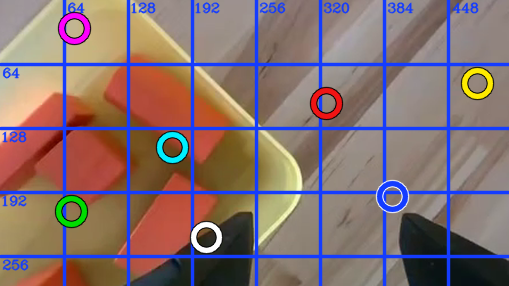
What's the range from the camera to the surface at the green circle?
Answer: around 22.3 cm
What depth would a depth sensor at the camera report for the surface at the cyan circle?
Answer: around 22.5 cm
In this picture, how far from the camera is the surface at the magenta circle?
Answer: around 21.8 cm
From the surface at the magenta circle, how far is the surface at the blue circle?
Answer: around 21.5 cm
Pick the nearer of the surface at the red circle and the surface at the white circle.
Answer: the surface at the white circle
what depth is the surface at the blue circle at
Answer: around 23.9 cm
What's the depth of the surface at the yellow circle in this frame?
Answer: around 24.0 cm
